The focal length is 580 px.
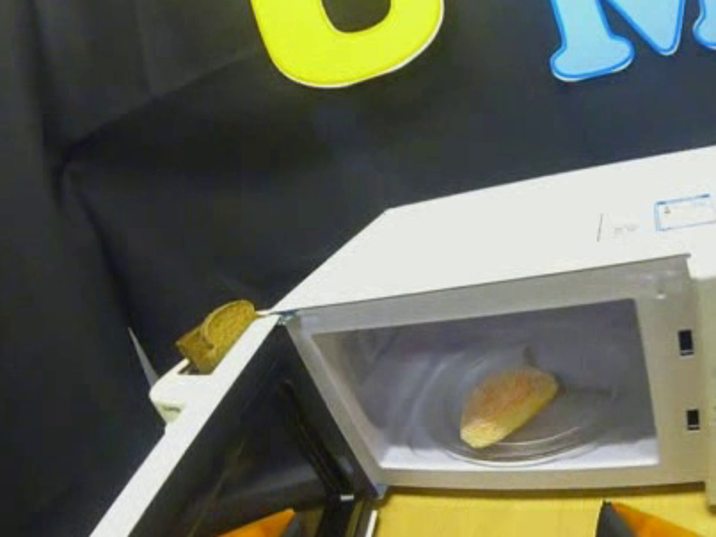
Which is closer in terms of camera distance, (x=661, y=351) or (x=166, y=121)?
(x=661, y=351)

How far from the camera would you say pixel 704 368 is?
304 millimetres

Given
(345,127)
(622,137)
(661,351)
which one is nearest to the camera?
(661,351)

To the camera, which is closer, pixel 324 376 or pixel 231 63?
pixel 324 376

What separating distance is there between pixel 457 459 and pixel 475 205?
293 mm

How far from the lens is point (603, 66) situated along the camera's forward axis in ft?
2.121

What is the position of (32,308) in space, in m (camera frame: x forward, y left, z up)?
(0.998, 0.648, -0.083)

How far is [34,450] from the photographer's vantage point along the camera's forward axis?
105.4 centimetres

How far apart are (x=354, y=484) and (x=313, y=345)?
0.157 metres

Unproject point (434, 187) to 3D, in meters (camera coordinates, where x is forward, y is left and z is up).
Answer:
(0.811, -0.108, 0.133)

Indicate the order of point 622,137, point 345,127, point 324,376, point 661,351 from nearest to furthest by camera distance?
point 661,351
point 324,376
point 622,137
point 345,127

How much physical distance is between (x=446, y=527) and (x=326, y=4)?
0.778 m

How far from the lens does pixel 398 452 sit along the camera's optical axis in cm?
54.2

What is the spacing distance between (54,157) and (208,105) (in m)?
0.347

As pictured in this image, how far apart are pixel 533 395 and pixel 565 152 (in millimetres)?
387

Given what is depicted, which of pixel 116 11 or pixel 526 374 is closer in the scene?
pixel 526 374

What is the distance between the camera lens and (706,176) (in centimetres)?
42.3

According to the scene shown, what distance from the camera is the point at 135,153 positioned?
0.973m

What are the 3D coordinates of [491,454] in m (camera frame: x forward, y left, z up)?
(0.491, -0.119, -0.195)

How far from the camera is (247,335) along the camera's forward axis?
1.522 ft

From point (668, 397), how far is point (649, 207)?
0.556 feet

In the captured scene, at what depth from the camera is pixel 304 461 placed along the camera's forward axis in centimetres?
44.5

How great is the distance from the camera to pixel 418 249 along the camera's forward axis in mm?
511
